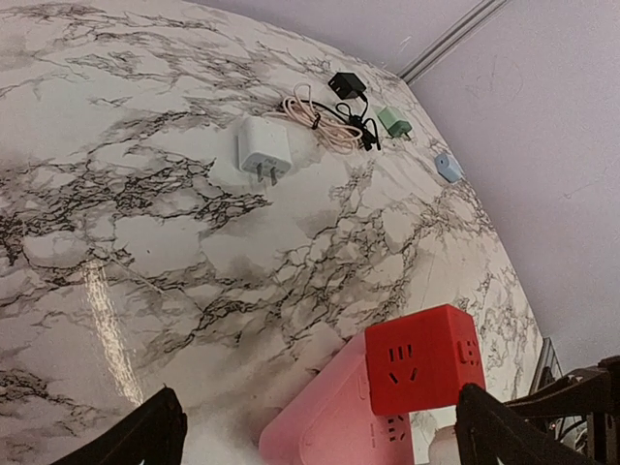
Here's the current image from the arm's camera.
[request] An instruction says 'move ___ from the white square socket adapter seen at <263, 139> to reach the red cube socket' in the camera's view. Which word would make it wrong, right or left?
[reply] Left
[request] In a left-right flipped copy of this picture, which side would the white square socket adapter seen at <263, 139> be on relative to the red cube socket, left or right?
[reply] Right
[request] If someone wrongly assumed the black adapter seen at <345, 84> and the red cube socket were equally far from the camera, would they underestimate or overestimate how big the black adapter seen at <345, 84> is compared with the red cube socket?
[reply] Underestimate
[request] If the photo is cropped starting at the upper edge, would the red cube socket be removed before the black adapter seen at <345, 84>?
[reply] No
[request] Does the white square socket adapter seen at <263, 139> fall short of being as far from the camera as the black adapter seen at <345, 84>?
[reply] Yes
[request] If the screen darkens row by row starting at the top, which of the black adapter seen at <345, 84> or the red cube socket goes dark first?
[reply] The black adapter
